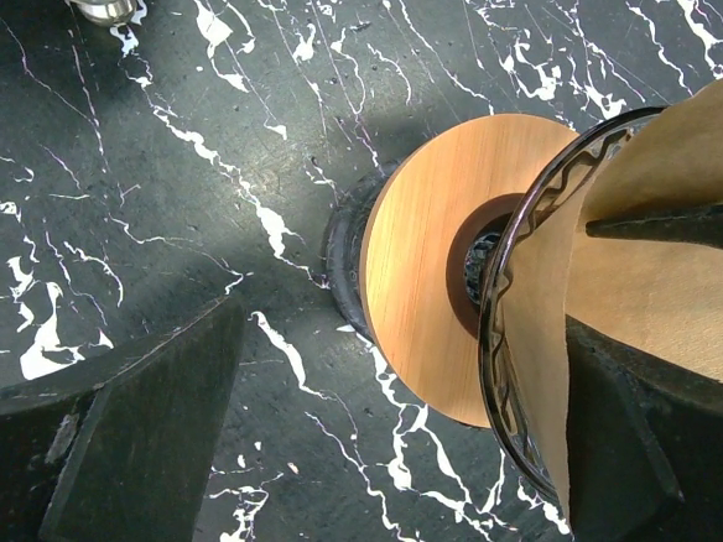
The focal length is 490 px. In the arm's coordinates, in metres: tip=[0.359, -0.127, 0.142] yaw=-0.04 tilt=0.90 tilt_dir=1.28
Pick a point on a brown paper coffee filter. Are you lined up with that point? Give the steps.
Brown paper coffee filter: pixel (702, 307)
Where the gripper would land if lowered vertically: (364, 302)
Offset right in the picture ≈ 0.088 m
Offset up in the picture ≈ 0.003 m
Picture right, in the arm's axes = (cos(yaw), sin(yaw)) = (cos(-0.04), sin(-0.04)) = (0.999, -0.040)
Picture up, in the arm's axes = (-sin(yaw), cos(yaw)) = (0.040, 0.999)
Move = offset right × picture right + offset up × picture up = 0.088 × (0.999, -0.040) + 0.003 × (0.040, 0.999) = (0.088, -0.001) m
Target = tip + move = (0.359, -0.127) + (0.088, -0.001) = (0.447, -0.128) m
Distance to move = √(0.088² + (-0.001)²) = 0.088 m
Lined up (within 0.02 m)? 0.088 ≥ 0.02, so no
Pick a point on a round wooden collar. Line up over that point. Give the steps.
Round wooden collar: pixel (463, 182)
Where the gripper would land if lowered vertically: (364, 302)
Offset right in the picture ≈ 0.036 m
Offset up in the picture ≈ 0.043 m
Picture right, in the arm's axes = (cos(yaw), sin(yaw)) = (cos(-0.04), sin(-0.04)) = (0.999, -0.040)
Picture up, in the arm's axes = (-sin(yaw), cos(yaw)) = (0.040, 0.999)
Move = offset right × picture right + offset up × picture up = 0.036 × (0.999, -0.040) + 0.043 × (0.040, 0.999) = (0.038, 0.042) m
Target = tip + move = (0.359, -0.127) + (0.038, 0.042) = (0.397, -0.085) m
Distance to move = √(0.038² + 0.042²) = 0.057 m
Lined up to begin with (within 0.02 m)? 0.057 ≥ 0.02, so no
